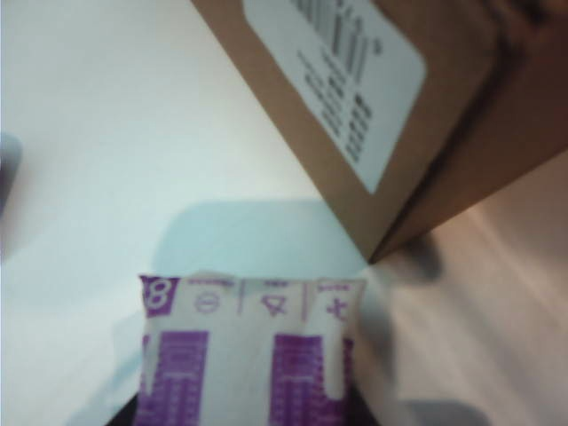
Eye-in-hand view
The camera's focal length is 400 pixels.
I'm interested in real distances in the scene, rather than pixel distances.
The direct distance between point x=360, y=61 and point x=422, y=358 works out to 8 centimeters.
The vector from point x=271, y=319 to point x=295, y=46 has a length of 5 centimeters.
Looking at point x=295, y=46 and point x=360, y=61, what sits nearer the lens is point x=360, y=61.
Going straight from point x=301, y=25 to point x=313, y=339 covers 6 centimeters.
